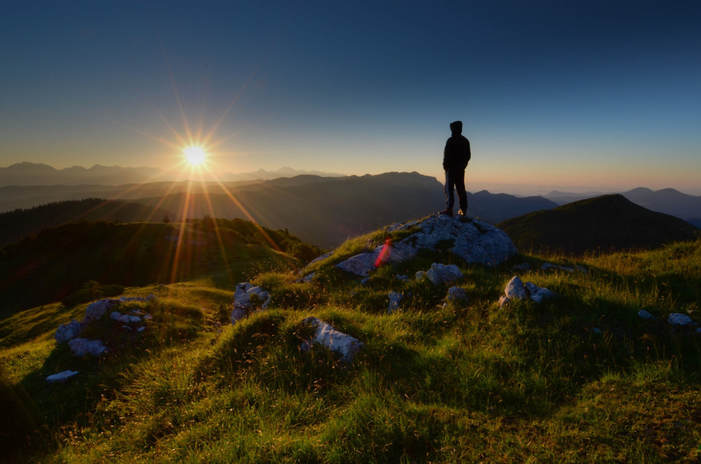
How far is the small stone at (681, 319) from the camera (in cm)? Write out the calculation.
Edge pixels: (668, 318), (691, 320)
Real size ≈ 40.2 cm
Size in pixels = √((691 − 668)² + (320 − 318)²) = 23 px
Focal length ≈ 280 px
Distance from the camera = focal length × real size / size in pixels = 280 × 40.2 / 23 = 489.4 cm
